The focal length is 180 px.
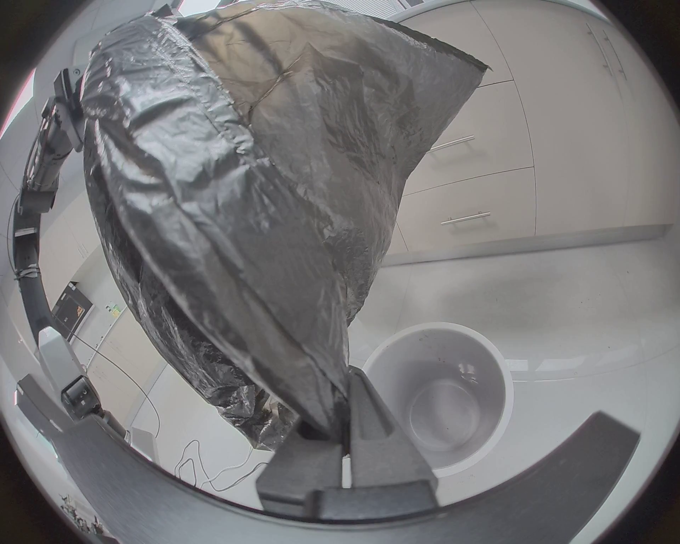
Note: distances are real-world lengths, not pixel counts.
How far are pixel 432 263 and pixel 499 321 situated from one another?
37.2cm

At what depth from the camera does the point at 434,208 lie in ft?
1.698

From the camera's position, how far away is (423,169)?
450 millimetres

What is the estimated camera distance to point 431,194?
0.492 meters

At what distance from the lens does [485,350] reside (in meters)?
0.209

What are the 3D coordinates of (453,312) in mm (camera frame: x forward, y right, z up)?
(523, 362, -129)

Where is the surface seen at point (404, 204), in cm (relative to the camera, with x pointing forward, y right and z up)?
(55.4, 20.9, 21.7)

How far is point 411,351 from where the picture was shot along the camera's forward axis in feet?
1.044

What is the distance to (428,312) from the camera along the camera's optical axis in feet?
1.891

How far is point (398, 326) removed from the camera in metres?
0.606

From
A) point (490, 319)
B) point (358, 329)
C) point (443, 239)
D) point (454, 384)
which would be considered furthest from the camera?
point (358, 329)

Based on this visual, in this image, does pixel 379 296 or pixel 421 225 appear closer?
pixel 421 225

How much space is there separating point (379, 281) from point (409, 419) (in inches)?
22.61

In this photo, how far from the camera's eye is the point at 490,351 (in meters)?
0.199

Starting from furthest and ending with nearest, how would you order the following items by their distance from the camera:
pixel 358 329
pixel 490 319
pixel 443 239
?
pixel 358 329
pixel 443 239
pixel 490 319

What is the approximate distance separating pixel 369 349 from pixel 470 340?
403mm

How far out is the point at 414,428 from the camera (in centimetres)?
33.2

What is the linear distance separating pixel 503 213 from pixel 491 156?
176 millimetres

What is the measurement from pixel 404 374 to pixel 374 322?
0.335 m

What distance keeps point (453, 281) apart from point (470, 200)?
11.54 inches

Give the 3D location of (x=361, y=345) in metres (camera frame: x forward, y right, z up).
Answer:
(0.623, 0.075, -0.262)

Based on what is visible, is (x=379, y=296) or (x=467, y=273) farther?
(x=379, y=296)
